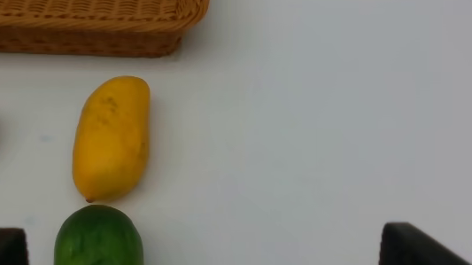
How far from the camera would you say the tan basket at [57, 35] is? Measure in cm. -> approx. 48.8 centimeters
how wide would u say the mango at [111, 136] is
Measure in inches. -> approx. 2.3 inches
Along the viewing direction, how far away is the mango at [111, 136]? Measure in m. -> approx. 0.406 meters
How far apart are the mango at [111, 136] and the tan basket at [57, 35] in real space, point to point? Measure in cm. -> approx. 13.5 centimeters
